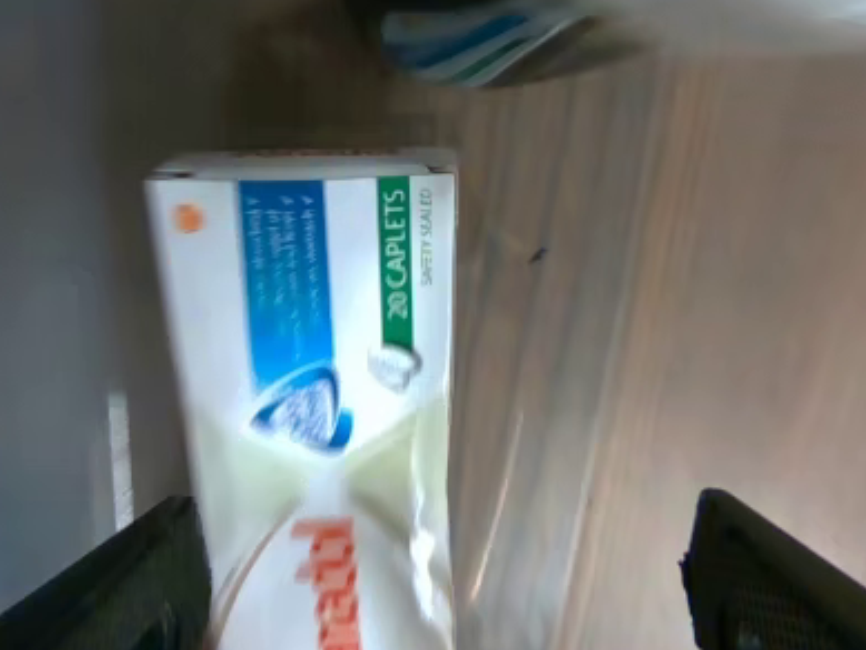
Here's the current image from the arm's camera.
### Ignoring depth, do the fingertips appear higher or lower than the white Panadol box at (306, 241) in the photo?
Lower

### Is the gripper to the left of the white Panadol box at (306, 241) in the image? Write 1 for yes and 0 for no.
0

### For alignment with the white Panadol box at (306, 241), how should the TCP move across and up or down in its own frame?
0.024 m left and 0.024 m up

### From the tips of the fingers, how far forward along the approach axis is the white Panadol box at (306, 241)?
Approximately 0.040 m

